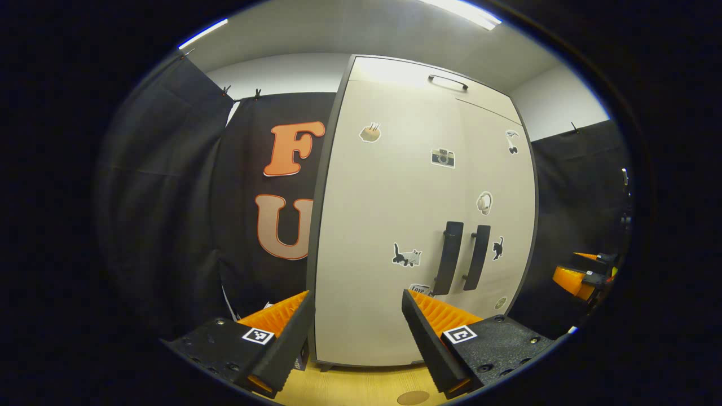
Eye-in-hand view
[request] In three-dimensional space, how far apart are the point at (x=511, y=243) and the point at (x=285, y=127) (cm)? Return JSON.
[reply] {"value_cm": 96.3}
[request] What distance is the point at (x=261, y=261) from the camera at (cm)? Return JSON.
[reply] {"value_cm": 69.5}
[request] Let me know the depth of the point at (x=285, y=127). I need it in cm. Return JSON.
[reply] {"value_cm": 73.2}
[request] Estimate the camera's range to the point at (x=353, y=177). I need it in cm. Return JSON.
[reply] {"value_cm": 28.8}
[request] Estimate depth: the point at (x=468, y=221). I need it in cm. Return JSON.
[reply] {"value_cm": 27.7}
